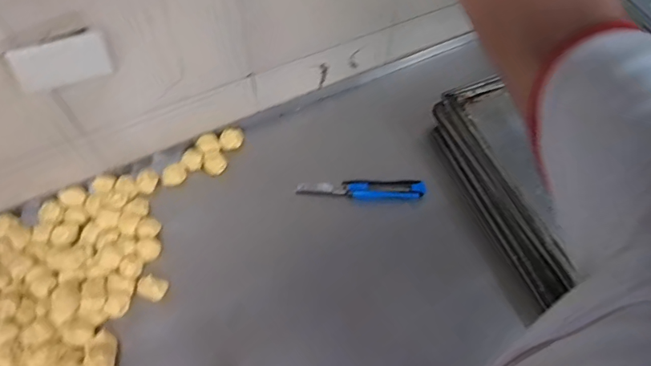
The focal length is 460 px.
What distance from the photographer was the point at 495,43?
34.6cm

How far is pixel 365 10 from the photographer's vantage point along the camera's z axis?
86.1cm

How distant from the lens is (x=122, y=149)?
32.78 inches

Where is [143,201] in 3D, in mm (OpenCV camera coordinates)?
(-328, 32, 828)

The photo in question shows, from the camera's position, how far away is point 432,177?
91.9 cm

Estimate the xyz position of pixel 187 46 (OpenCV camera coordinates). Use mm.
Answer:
(-216, -212, 720)

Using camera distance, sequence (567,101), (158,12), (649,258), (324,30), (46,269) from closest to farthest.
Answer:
(649,258), (567,101), (158,12), (46,269), (324,30)

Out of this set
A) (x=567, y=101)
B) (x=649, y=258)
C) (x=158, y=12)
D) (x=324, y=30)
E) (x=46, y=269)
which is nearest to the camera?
(x=649, y=258)

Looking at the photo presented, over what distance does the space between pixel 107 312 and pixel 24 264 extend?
0.17m

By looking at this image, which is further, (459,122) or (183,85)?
(459,122)

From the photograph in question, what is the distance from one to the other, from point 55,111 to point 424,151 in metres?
0.65

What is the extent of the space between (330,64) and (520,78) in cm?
61.5

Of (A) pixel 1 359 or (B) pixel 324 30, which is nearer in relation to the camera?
(A) pixel 1 359

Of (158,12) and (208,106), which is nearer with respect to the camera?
(158,12)

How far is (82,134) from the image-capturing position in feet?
2.46

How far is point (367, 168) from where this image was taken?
0.98m

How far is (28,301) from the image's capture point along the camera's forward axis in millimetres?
729

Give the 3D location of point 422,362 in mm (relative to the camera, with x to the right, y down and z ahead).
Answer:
(187, 343, 883)

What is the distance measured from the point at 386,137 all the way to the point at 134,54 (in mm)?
505

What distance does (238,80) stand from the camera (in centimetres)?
83.0

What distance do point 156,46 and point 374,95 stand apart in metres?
0.44

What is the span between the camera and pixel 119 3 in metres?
0.61

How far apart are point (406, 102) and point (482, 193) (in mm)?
239
